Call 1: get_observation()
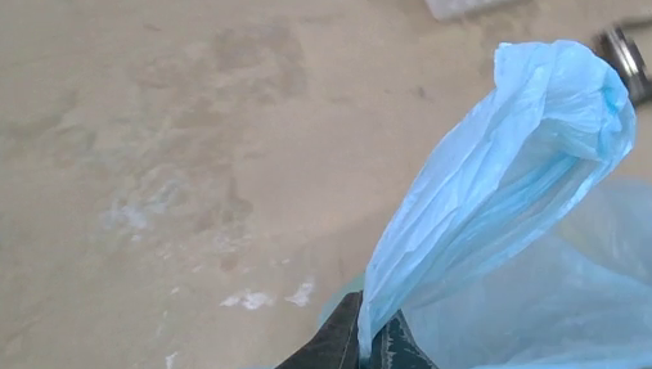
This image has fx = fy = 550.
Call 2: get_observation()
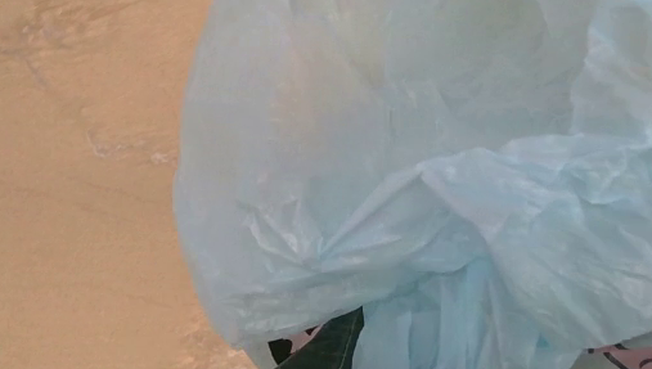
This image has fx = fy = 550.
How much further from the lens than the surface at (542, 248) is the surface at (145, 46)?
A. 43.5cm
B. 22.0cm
B. 22.0cm
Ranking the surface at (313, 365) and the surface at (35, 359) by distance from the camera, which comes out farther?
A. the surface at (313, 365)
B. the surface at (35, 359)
B. the surface at (35, 359)
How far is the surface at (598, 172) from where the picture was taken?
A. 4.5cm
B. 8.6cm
B. 8.6cm
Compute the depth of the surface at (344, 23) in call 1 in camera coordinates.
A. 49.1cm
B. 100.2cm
A. 49.1cm
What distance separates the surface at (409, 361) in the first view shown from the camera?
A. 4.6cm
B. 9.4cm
B. 9.4cm
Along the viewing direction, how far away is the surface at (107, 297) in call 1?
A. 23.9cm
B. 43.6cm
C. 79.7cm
B. 43.6cm
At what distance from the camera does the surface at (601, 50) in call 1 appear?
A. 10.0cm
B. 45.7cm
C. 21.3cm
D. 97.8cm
B. 45.7cm
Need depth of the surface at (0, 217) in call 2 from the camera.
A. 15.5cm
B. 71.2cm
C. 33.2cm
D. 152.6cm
C. 33.2cm
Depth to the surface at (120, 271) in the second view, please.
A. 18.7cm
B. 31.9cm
B. 31.9cm
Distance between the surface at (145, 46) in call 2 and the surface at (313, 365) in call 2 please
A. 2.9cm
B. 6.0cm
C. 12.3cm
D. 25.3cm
D. 25.3cm
